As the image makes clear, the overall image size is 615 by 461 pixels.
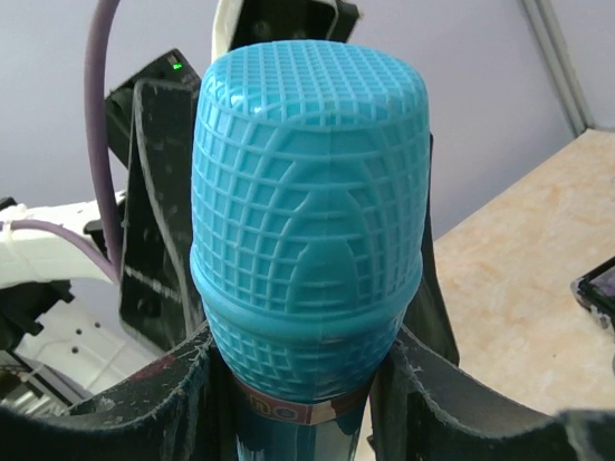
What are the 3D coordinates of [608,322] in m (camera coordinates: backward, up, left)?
(-0.471, -0.092, -0.303)

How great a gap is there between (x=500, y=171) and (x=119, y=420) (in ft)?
3.02

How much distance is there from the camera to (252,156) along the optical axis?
6.9cm

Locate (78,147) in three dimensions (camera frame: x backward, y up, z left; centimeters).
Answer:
(-73.2, 12.3, 34.2)

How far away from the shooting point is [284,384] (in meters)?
0.09

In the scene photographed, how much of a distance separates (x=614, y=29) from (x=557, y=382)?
0.54 metres

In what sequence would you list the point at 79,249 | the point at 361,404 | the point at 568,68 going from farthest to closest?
1. the point at 568,68
2. the point at 79,249
3. the point at 361,404

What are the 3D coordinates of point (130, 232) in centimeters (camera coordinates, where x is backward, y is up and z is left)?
(-19.8, -0.1, 7.2)

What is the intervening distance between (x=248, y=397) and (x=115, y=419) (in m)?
0.04

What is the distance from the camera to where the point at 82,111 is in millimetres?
719

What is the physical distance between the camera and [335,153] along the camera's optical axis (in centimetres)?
6.8

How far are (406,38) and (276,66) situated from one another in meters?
0.78

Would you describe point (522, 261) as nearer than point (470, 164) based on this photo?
Yes

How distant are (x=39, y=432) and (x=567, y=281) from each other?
2.126 feet

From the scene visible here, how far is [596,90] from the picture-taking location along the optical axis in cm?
80.6

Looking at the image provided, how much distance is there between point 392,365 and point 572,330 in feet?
1.70

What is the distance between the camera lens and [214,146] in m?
0.07

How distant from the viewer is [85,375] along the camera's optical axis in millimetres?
494

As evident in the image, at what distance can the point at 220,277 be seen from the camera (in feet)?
0.27

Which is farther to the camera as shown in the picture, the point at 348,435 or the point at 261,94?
the point at 348,435

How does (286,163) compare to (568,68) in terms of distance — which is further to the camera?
(568,68)

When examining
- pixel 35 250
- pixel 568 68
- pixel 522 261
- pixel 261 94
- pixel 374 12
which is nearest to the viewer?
pixel 261 94

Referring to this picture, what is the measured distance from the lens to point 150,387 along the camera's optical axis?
0.272 ft
